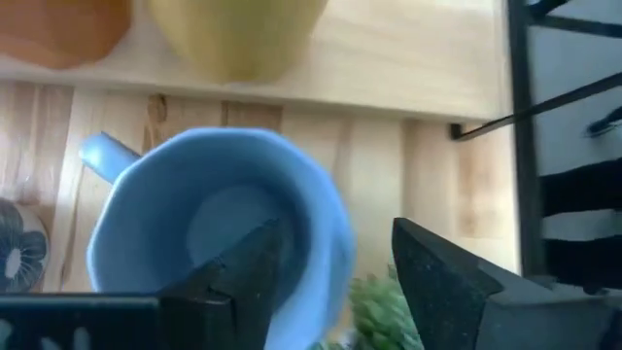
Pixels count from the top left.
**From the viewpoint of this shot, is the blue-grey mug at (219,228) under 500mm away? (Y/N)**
Y

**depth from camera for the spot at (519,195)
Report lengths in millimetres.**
I'd say 238mm.

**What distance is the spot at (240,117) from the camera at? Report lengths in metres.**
About 0.210m from the camera.

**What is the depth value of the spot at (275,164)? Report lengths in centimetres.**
Looks like 13.6cm.

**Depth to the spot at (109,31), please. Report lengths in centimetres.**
Its depth is about 14.8cm.

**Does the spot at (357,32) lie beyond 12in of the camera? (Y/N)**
N

